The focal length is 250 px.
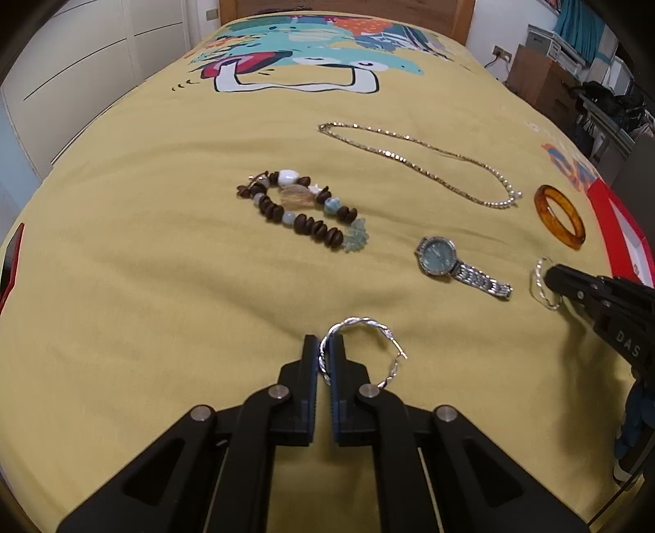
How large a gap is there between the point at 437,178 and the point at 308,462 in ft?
0.653

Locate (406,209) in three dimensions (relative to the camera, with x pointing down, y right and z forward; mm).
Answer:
(-44, 54, 154)

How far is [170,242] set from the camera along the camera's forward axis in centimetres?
13.4

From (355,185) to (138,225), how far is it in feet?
0.511

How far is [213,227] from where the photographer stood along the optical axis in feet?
0.459

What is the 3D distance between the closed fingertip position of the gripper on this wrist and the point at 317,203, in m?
0.082

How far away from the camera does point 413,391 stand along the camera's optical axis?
0.347 ft

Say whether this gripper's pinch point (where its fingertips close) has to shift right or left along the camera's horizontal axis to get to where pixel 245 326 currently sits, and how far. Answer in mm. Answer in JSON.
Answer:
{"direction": "left", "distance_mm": 38}

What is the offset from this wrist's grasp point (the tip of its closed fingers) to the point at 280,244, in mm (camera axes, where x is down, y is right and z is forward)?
(-52, -24, 6)

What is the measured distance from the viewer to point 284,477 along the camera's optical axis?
3.34 inches

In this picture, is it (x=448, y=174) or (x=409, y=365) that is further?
(x=448, y=174)

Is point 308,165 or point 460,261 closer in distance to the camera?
point 460,261

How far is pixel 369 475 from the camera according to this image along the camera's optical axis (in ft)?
0.285

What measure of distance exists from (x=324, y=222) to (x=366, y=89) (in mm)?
235

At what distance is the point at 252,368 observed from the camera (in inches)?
4.24

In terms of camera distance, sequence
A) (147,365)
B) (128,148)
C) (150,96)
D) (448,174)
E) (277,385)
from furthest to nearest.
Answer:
(150,96)
(128,148)
(448,174)
(147,365)
(277,385)

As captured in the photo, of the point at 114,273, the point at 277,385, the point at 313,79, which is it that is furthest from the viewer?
the point at 313,79

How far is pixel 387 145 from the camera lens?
184 mm

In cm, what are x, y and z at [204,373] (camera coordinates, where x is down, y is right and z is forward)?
(4.6, -5.7, 10.4)

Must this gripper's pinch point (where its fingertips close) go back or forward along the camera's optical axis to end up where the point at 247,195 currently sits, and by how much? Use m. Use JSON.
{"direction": "forward", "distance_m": 0.020}

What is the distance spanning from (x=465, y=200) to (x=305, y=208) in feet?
0.392

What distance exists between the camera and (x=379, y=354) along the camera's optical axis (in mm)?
115

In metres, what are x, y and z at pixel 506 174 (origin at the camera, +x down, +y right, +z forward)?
(-0.101, 0.180, 0.184)

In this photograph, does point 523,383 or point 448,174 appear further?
point 448,174

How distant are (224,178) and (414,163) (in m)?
0.144

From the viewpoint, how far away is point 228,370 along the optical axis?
106mm

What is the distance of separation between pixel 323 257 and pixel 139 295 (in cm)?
11.1
